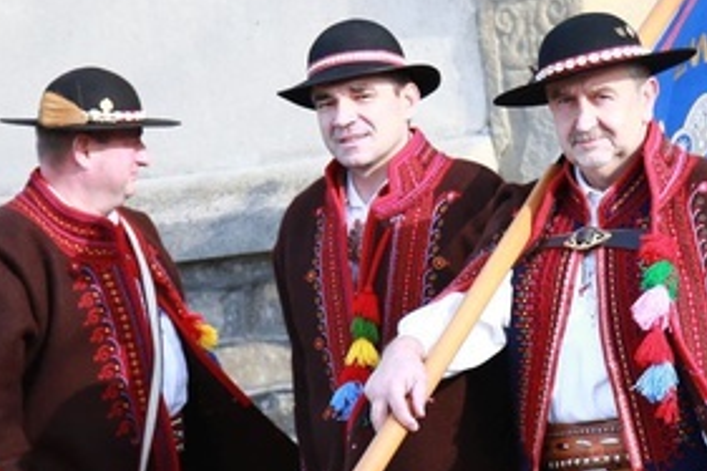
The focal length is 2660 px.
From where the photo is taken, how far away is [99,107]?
5.56 metres

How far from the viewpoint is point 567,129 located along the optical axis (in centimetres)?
480

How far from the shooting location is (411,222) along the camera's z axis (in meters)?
5.30

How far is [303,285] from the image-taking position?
5.47 meters

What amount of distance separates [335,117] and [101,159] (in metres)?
0.62

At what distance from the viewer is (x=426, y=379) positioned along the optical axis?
473cm

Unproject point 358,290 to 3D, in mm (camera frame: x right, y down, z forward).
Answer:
(10, 110, 5297)

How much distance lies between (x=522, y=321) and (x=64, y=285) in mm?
1155

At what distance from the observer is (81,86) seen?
5561 mm

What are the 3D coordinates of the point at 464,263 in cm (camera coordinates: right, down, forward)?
(22, 5, 524)

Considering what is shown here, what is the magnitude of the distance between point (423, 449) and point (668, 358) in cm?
59

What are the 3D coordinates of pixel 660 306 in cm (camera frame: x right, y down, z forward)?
(53, 12, 462)

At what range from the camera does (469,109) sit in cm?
679

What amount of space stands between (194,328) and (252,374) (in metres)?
1.35

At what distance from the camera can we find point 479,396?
502 cm

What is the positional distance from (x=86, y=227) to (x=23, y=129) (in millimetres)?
2310

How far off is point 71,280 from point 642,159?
4.56 ft

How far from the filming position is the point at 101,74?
5.60 meters
